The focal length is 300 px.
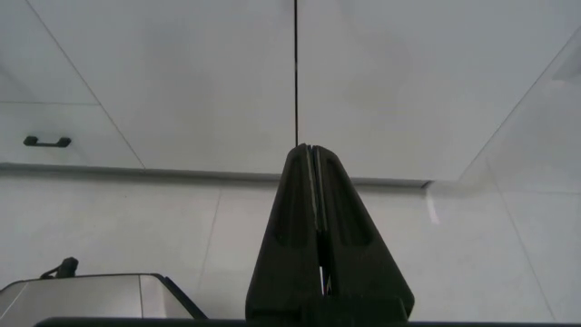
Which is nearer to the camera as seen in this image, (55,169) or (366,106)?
(366,106)

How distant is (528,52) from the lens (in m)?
0.478

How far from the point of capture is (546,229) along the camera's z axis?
2.475 feet

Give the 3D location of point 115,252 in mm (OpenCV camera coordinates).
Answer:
(-430, 220, 724)

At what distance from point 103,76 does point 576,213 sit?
1.182m

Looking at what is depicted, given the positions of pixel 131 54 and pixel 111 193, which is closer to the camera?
pixel 131 54

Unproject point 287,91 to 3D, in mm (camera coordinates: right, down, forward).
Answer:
(-4, -143, 579)

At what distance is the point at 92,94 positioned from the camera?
596 millimetres

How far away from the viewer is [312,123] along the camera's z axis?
2.151 feet

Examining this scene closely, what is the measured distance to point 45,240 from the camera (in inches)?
29.39

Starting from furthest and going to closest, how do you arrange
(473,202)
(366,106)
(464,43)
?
1. (473,202)
2. (366,106)
3. (464,43)

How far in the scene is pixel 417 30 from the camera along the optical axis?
46.2 centimetres

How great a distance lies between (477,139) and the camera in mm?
641

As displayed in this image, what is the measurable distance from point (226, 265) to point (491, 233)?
2.213 ft

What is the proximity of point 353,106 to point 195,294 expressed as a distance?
0.544 meters

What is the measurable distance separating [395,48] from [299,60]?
0.536 feet

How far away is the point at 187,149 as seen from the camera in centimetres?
74.8

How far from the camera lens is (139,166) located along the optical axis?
32.51 inches

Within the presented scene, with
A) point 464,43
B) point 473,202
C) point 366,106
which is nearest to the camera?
point 464,43

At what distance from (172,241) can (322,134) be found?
18.00 inches

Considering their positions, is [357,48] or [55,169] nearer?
[357,48]

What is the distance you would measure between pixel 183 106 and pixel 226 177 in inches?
11.07

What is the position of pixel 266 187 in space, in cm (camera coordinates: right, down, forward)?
(-6.3, 6.5, 82.2)
